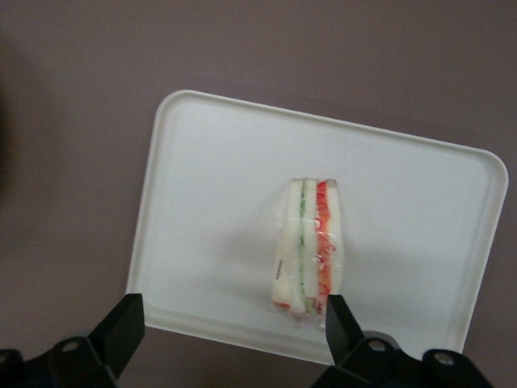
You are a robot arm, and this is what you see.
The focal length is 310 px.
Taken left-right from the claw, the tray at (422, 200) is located 18.9 cm to the right.
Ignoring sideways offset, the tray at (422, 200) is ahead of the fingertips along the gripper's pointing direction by 18.0 cm.
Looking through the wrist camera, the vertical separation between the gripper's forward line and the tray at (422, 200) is 2.1 cm up.
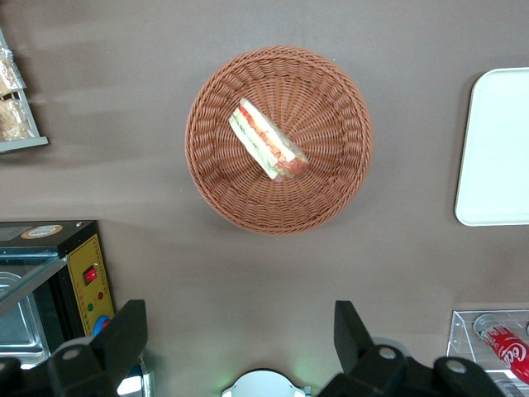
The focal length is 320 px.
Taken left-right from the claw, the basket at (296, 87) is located 6.2 cm to the right.
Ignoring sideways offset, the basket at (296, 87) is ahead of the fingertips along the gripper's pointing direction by 38.6 cm.
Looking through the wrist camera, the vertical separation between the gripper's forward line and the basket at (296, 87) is 17.7 cm up.
